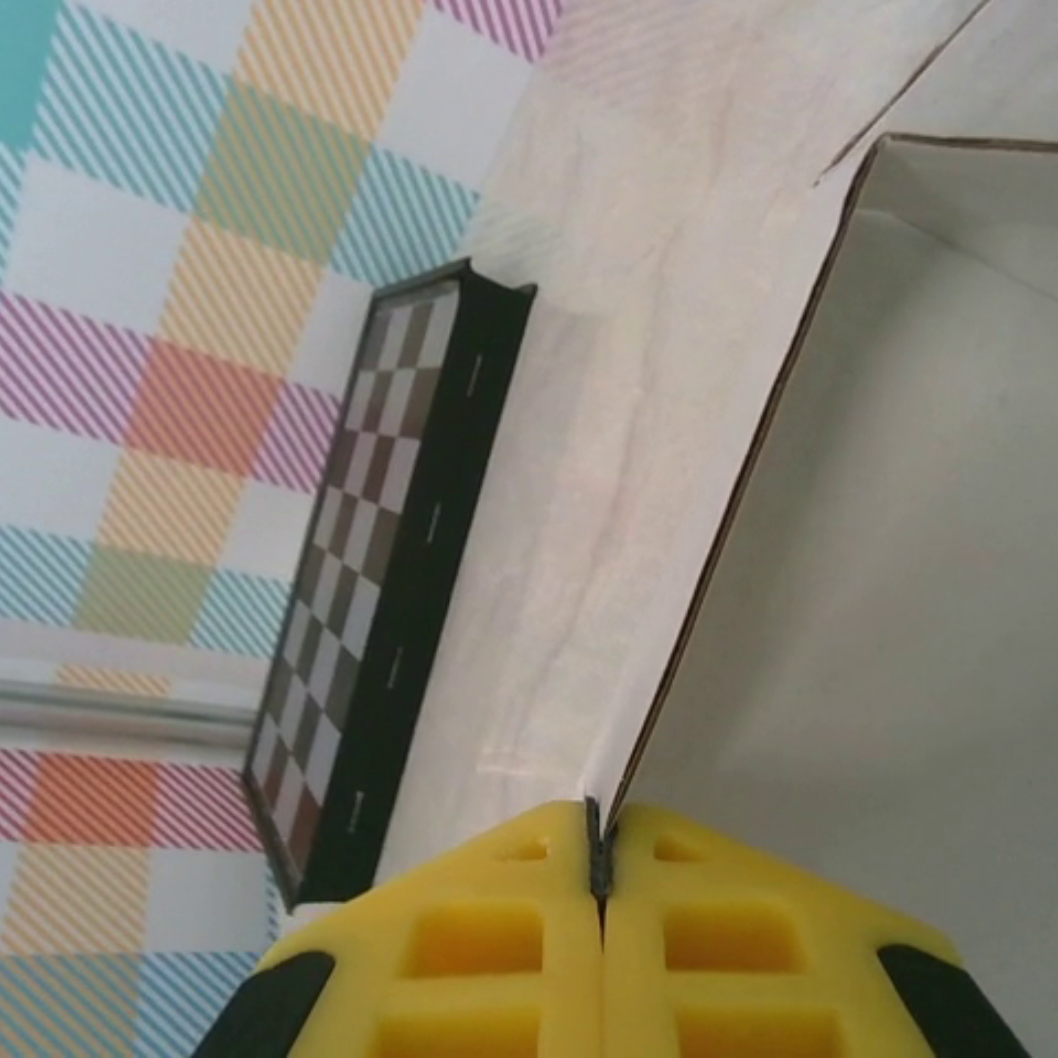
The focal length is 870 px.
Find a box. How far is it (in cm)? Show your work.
Pixel: (391, 523)
Edge pixels: (286, 901), (461, 264)
Apparent span = sqrt((461 - 286)**2 + (901 - 264)**2) = 661 px
True span ~ 35.0 cm
Depth = focal length * true span / apparent span = 870 * 35.0 / 661 = 46.1 cm
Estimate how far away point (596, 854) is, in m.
0.078
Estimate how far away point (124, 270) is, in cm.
54.5
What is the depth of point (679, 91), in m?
0.387
